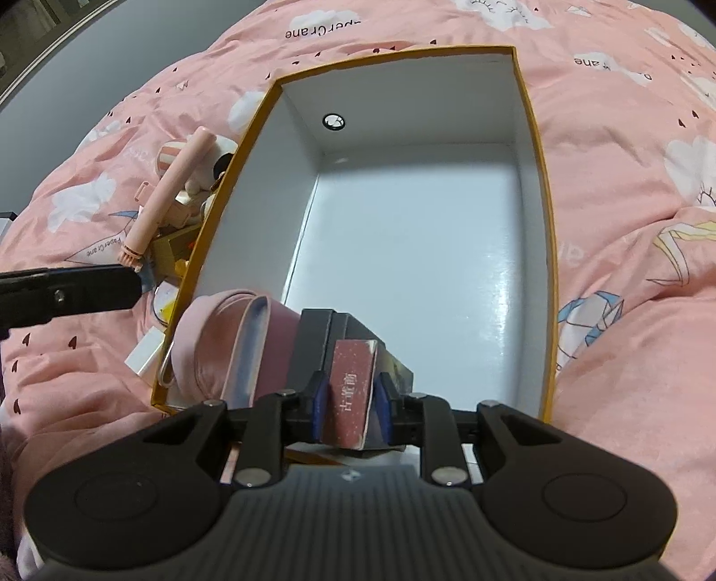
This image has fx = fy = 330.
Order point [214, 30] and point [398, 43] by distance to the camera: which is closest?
point [398, 43]
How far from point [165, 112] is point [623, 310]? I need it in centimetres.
approximately 60.2 cm
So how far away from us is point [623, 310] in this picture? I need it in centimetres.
approximately 16.8 cm
